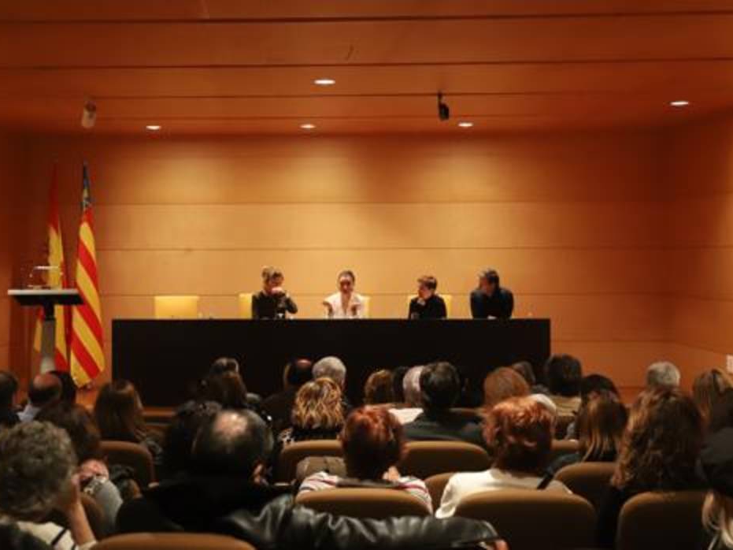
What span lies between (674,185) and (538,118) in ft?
6.99

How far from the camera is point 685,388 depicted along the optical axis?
41.9 feet

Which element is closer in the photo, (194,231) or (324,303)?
(324,303)

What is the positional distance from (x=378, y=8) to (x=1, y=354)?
8.25 meters

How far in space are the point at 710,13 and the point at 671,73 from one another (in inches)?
93.6

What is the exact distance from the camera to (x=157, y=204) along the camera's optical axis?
1373 cm

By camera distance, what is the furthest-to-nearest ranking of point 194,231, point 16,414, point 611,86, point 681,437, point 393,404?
point 194,231
point 611,86
point 393,404
point 16,414
point 681,437

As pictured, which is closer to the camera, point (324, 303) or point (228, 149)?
point (324, 303)

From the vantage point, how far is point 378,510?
335cm

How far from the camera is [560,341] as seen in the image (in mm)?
13768

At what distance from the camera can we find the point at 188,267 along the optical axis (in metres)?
13.8

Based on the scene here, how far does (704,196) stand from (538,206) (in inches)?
79.2

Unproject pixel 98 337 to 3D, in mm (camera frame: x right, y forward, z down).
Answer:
(-2950, 12663, 688)

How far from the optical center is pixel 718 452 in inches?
100

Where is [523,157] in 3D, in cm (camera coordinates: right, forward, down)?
(186, 1369, -140)

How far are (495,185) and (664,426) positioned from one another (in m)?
10.3

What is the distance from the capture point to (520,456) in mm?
3850

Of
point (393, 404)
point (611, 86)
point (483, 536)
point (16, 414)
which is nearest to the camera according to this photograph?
point (483, 536)

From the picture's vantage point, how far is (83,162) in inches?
540

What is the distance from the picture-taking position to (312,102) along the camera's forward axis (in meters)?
10.9

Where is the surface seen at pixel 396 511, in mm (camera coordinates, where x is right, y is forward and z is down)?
(87, 3344, 687)

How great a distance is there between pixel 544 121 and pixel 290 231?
10.8ft

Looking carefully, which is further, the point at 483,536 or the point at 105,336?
the point at 105,336
